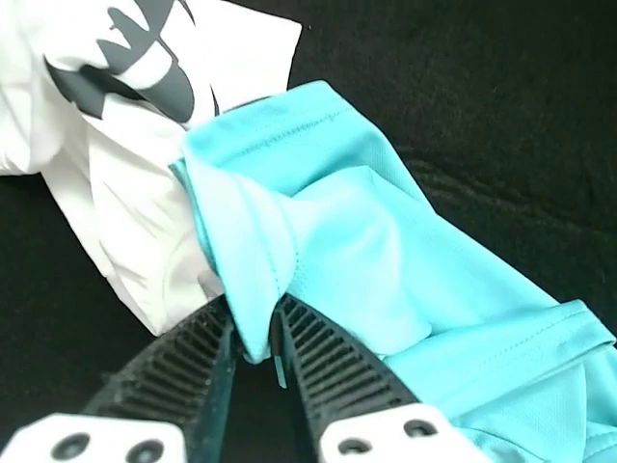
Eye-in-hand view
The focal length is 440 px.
farther from camera (pixel (331, 378) vs pixel (494, 37)) = pixel (494, 37)
measured depth of pixel (337, 411) = 8.3 cm
depth reading for pixel (458, 182) = 22.4 cm
viewer distance to pixel (264, 337) = 12.5 cm
closest between pixel (467, 214) and pixel (241, 337) = pixel (241, 337)
d(pixel (494, 37), pixel (331, 378)) = 20.5 cm
